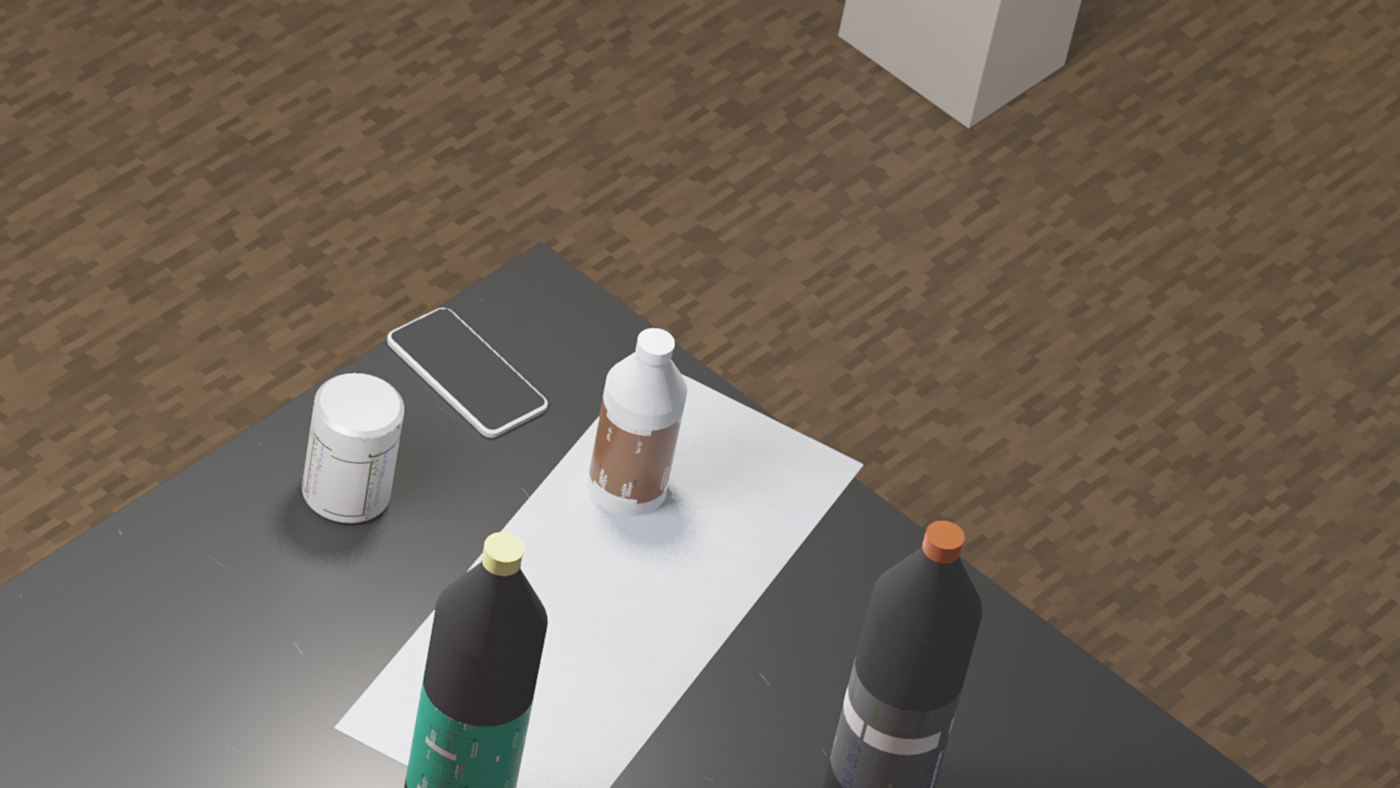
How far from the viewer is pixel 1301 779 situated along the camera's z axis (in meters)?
5.460

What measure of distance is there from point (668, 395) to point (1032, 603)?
1.031 meters

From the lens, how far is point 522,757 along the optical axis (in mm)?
4390

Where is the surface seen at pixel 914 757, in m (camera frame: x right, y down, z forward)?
(0.170, 0.288, 4.433)

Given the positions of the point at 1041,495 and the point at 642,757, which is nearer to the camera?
the point at 642,757

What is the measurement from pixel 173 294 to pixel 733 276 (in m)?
0.590

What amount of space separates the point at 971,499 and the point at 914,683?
1.305m

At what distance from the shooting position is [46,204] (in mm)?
5764

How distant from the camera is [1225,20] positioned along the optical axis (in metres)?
6.260

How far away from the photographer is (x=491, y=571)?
423.4cm

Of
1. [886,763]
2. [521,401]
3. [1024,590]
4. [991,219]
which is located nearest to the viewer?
[886,763]

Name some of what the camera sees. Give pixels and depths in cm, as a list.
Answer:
- phone (467,372): 479.2 cm
- bottle (479,675): 427.0 cm

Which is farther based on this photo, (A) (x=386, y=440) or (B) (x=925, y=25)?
(B) (x=925, y=25)

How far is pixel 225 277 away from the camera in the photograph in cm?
572.8

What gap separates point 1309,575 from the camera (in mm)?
5661

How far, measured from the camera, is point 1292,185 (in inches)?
239.34

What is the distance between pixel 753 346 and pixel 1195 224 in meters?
0.549

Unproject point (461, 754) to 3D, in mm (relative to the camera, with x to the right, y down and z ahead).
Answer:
(-185, 279, 4335)
